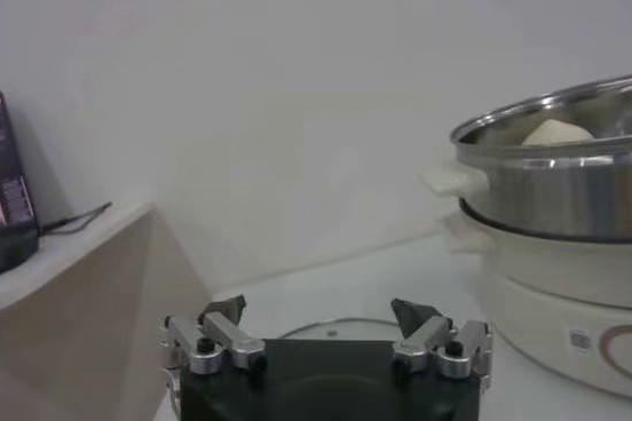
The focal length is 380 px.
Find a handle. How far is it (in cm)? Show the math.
Position in the image: (455, 180)
Edges: (421, 179), (488, 179)
Size in the image = 488 - 421 = 67 px
Physical size: about 6.2 cm
Depth = focal length * physical size / size in the image = 380 * 6.2 / 67 = 35.2 cm
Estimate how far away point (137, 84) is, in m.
0.64
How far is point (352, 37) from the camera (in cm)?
59.0
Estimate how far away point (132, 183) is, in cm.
68.8
